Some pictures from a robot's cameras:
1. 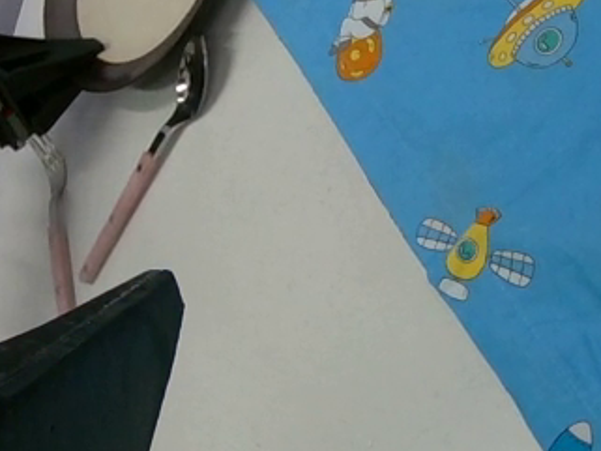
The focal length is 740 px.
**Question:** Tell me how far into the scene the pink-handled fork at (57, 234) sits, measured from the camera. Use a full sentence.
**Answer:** The range from the camera to the pink-handled fork at (57, 234) is 0.620 metres.

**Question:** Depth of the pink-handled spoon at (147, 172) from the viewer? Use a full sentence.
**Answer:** As far as I can tell, the pink-handled spoon at (147, 172) is 0.545 metres from the camera.

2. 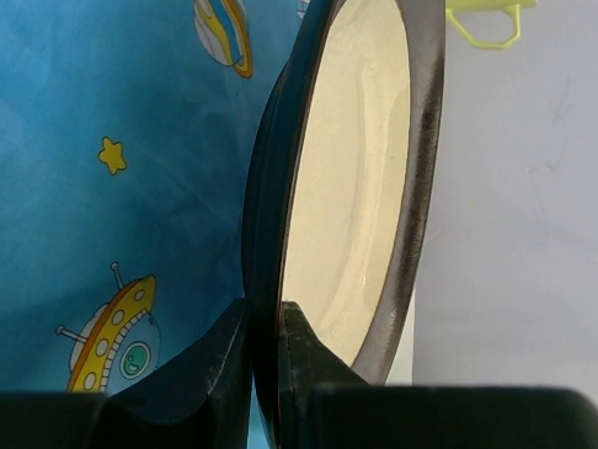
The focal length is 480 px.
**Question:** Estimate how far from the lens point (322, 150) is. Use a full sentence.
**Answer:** Looking through the camera, point (322, 150) is about 0.192 metres away.

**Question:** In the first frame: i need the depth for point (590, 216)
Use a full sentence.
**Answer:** Along the camera's viewing axis, point (590, 216) is 0.297 metres out.

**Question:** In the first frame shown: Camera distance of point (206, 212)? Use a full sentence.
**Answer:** The camera sees point (206, 212) at a depth of 0.492 metres.

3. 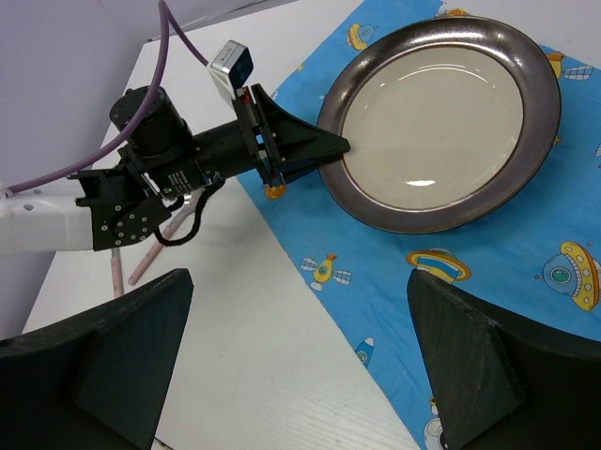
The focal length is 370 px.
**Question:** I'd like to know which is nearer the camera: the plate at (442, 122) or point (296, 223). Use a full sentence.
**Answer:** Out of the plate at (442, 122) and point (296, 223), closest to the camera is the plate at (442, 122).

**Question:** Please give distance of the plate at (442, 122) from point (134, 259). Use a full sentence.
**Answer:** A straight line from the plate at (442, 122) to point (134, 259) would be 0.501 metres long.

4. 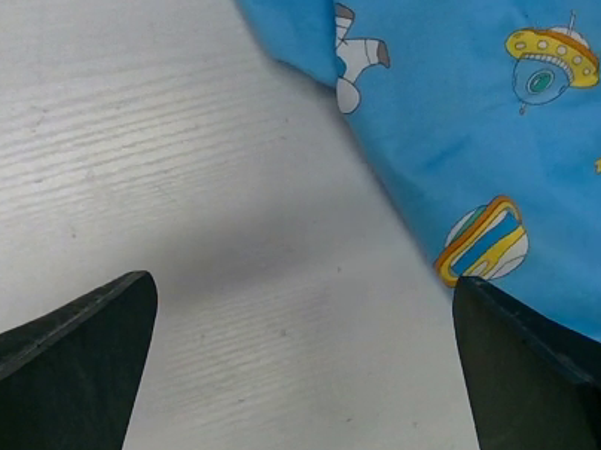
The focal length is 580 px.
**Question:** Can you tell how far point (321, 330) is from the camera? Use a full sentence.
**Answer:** The distance from the camera to point (321, 330) is 0.275 metres.

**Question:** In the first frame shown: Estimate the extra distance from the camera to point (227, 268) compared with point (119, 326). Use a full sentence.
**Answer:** The front-to-back separation from point (119, 326) back to point (227, 268) is 0.343 metres.

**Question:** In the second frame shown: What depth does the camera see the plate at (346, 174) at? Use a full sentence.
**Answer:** From where the picture was taken, the plate at (346, 174) is about 0.219 metres away.

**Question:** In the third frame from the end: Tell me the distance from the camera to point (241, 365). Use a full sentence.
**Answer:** Looking through the camera, point (241, 365) is about 0.110 metres away.

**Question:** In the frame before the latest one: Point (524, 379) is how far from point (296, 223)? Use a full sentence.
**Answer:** The real-world distance between point (296, 223) and point (524, 379) is approximately 0.399 metres.

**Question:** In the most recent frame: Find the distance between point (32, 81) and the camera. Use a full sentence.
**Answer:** The camera depth at point (32, 81) is 0.243 metres.

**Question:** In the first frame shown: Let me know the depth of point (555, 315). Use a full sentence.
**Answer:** The camera is separated from point (555, 315) by 0.302 metres.

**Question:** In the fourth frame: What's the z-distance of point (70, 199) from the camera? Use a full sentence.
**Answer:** The distance between the lens and point (70, 199) is 0.248 metres.

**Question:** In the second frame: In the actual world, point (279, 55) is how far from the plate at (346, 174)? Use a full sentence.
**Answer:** Between point (279, 55) and the plate at (346, 174), the distance is 0.081 metres.

